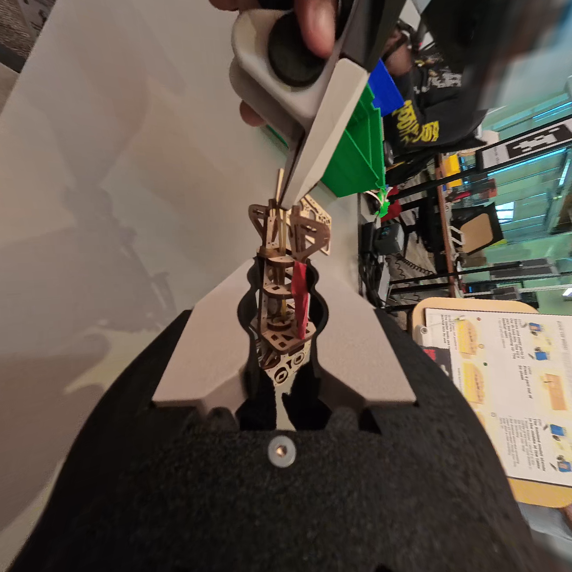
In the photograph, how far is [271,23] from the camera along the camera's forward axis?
10.2cm

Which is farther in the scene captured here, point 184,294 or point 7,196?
point 184,294

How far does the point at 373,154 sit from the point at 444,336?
0.42 meters

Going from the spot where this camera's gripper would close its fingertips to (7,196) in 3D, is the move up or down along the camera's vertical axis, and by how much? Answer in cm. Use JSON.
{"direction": "up", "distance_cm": 4.5}

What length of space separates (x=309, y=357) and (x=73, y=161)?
1.082 feet

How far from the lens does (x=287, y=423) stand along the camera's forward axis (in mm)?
336

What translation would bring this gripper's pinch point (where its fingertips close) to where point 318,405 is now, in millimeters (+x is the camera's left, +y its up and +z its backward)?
(-40, -159, -136)

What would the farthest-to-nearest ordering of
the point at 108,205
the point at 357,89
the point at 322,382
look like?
the point at 108,205 > the point at 357,89 > the point at 322,382

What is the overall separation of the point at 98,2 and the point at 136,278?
0.25m

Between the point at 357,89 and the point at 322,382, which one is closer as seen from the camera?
the point at 322,382

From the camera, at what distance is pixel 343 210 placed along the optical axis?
577mm

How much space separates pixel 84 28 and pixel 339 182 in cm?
40.9

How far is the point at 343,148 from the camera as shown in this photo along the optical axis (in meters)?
0.41

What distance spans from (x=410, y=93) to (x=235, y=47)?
1.12 m

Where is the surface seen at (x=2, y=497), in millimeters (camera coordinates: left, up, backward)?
(169, -126, -143)

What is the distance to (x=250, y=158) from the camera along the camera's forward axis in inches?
13.74

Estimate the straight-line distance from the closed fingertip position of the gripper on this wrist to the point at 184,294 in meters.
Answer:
0.14

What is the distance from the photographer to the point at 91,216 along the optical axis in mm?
195

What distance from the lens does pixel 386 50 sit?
2.618ft

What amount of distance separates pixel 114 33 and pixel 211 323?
316 mm

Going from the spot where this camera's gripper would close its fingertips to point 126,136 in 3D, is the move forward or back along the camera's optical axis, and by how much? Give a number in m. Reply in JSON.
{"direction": "forward", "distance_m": 0.071}

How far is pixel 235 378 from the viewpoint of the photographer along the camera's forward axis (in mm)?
68

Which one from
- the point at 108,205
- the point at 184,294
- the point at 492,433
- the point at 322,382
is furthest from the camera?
the point at 492,433

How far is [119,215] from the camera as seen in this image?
211 mm

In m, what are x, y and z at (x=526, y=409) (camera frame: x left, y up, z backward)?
(-0.428, -0.220, -0.427)

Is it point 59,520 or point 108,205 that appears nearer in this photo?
point 59,520

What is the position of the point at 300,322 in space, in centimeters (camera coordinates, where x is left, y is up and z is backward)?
(-0.9, -2.1, -14.2)
